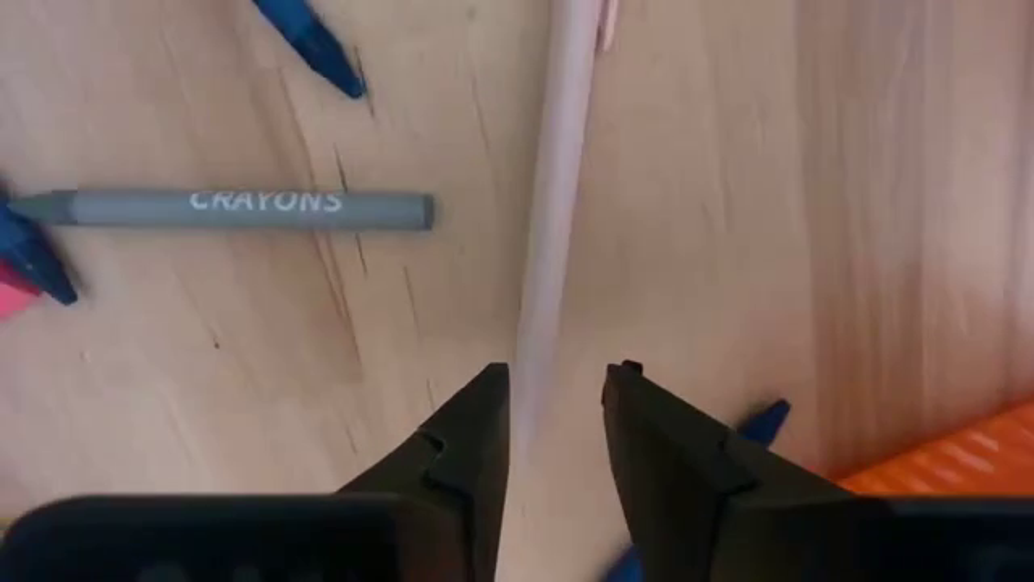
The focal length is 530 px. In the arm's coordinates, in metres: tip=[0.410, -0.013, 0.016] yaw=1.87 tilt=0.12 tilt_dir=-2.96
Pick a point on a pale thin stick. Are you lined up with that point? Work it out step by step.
Pale thin stick: at (550, 243)
Where the gripper would land: (555, 350)
Gap right in the image ≈ -0.002 m
Gap up in the image ≈ 0.027 m
Image right, in the arm's axes = (cos(yaw), sin(yaw)) = (cos(1.87), sin(1.87)) = (-0.295, 0.956)
Image up, in the arm's axes = (-sin(yaw), cos(yaw)) = (-0.956, -0.295)
Move = gap right · image right + gap up · image up = -0.002 · (-0.295, 0.956) + 0.027 · (-0.956, -0.295) = (-0.025, -0.010) m
Goal = tip + move = (0.410, -0.013) + (-0.025, -0.010) = (0.385, -0.023) m
Length of the move = √((-0.025)² + (-0.010)²) = 0.027 m
Lined up (within 0.02 m)? 0.027 ≥ 0.02, so no
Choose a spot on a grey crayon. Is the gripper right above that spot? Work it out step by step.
Grey crayon: at (243, 206)
Where the gripper would land: (555, 350)
Gap right in the image ≈ -0.069 m
Gap up in the image ≈ 0.036 m
Image right, in the arm's axes = (cos(yaw), sin(yaw)) = (cos(1.87), sin(1.87)) = (-0.295, 0.956)
Image up, in the arm's axes = (-sin(yaw), cos(yaw)) = (-0.956, -0.295)
Move = gap right · image right + gap up · image up = -0.069 · (-0.295, 0.956) + 0.036 · (-0.956, -0.295) = (-0.014, -0.077) m
Goal = tip + move = (0.410, -0.013) + (-0.014, -0.077) = (0.396, -0.090) m
Length of the move = √((-0.014)² + (-0.077)²) = 0.078 m
Lined up (within 0.02 m)? 0.078 ≥ 0.02, so no
